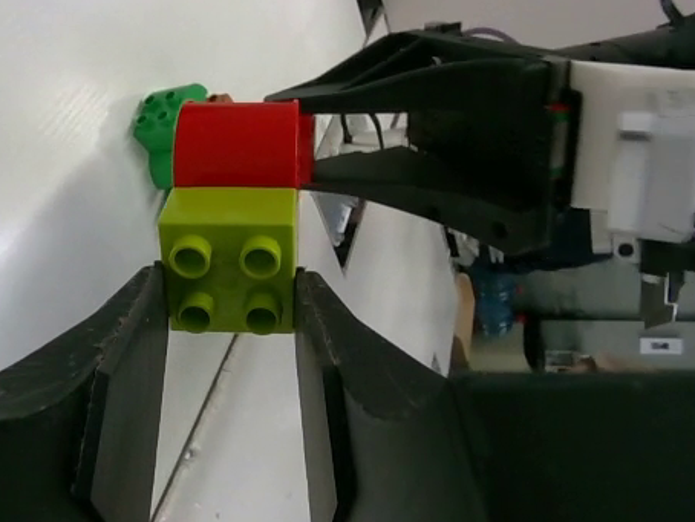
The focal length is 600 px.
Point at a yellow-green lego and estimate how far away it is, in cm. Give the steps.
Location: (227, 238)
Edges: (228, 189), (228, 331)
Apparent span = 331 - 189 = 142 px
Actual span ≈ 3.5 cm
Depth = focal length * actual span / apparent span = 600 * 3.5 / 142 = 14.8 cm
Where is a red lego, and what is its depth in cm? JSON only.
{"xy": [230, 146], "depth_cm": 15.5}
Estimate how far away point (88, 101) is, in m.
0.34
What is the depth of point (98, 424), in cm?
8.0
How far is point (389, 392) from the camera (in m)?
0.07
